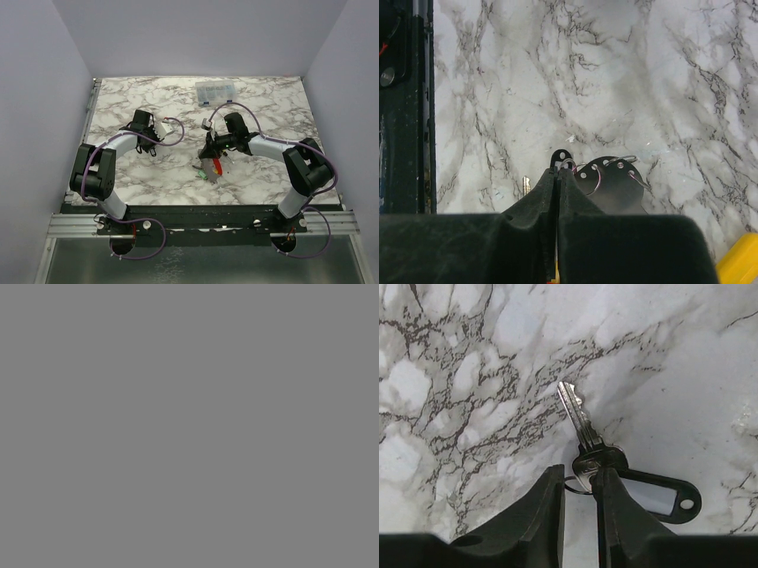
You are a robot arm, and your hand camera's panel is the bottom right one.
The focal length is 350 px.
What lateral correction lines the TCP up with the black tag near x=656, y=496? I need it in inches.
right by 1.3
